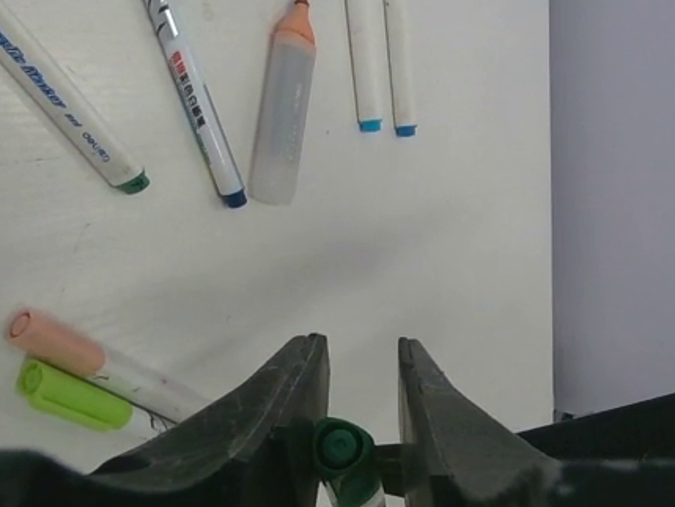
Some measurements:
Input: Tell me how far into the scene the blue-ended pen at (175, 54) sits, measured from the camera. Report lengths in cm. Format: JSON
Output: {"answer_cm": 24.4}
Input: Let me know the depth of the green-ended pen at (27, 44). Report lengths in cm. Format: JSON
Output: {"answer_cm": 19.6}
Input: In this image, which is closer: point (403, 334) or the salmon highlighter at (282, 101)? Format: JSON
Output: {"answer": "salmon highlighter at (282, 101)"}
